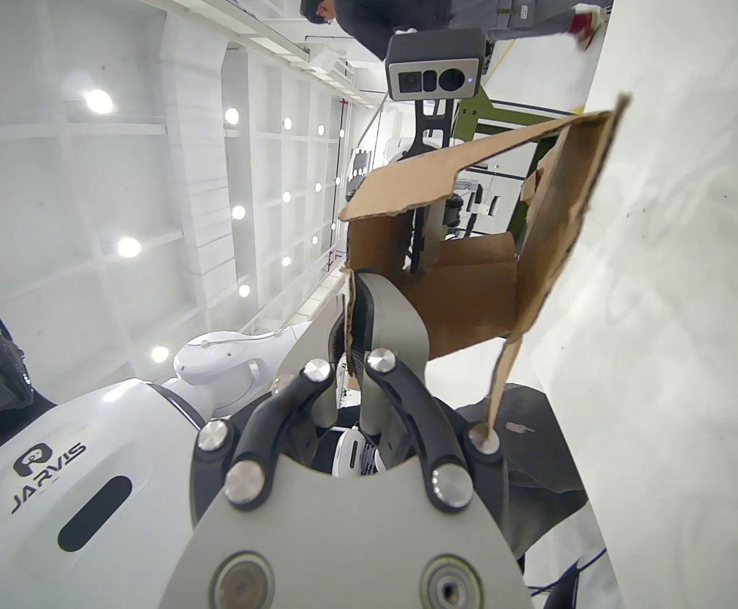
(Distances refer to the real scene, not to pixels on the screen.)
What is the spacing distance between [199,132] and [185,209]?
0.998m

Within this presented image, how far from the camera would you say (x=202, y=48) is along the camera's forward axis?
313.8 centimetres

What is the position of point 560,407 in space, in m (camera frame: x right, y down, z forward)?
(0.243, 0.144, 0.323)

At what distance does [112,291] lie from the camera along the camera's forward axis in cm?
319.5

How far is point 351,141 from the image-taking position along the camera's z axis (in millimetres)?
5653

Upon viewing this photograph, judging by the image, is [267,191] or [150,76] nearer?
[150,76]

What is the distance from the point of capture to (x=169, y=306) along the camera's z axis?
12.741 feet

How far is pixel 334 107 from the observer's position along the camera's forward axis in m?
5.415

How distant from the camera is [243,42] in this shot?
3349 mm

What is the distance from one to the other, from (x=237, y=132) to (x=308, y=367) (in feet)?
15.859

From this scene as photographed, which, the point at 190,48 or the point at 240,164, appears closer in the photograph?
the point at 190,48

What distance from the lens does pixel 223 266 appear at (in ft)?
13.921

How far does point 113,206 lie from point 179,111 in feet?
4.472

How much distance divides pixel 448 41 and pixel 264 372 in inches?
19.43

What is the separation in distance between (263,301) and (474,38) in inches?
211.85

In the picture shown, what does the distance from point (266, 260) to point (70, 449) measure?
4.974 meters

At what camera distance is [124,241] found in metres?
3.202

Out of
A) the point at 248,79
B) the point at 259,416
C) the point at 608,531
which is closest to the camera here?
the point at 259,416

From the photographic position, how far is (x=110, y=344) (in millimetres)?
3320

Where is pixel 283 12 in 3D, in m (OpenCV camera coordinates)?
(-1.081, -3.828, 3.564)

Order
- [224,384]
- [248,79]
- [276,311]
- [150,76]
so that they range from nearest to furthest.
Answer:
[224,384] < [150,76] < [248,79] < [276,311]

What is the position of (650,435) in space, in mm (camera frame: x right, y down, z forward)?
(230, 116, 196)

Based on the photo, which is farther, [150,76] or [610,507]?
[150,76]
